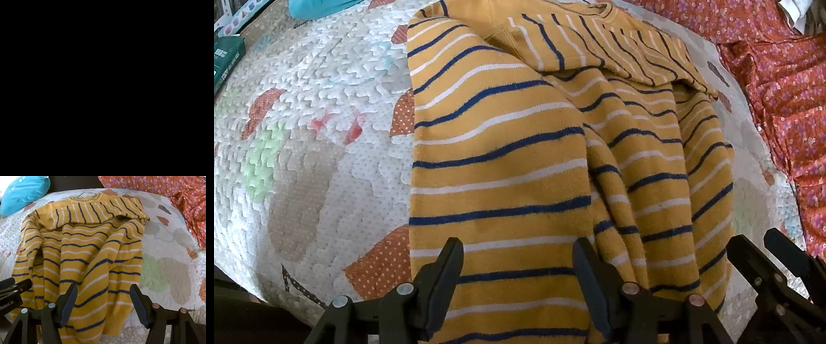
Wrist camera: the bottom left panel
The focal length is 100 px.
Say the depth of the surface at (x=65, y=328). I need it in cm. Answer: About 12.6 centimetres.
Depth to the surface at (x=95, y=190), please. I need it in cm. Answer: Somewhere near 47.7 centimetres.
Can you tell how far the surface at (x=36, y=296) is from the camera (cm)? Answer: That's 13.5 centimetres.
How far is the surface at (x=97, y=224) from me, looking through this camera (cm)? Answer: 27.1 centimetres.
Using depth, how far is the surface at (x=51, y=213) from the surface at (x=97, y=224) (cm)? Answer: roughly 17.6 centimetres
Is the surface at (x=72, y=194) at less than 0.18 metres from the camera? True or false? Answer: false
